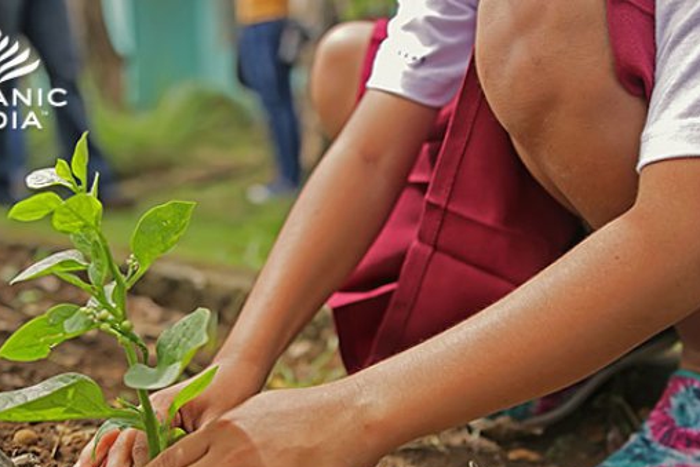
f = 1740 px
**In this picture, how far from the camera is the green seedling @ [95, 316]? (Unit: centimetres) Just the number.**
91.5

